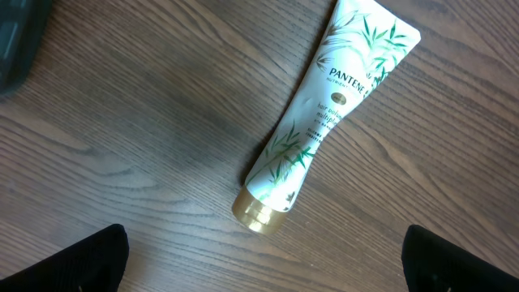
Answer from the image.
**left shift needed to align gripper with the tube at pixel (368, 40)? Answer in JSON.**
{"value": false}

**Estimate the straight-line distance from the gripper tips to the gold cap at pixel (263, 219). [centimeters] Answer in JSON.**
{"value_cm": 13.1}

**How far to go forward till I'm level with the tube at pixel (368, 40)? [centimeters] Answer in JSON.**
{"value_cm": 14.8}

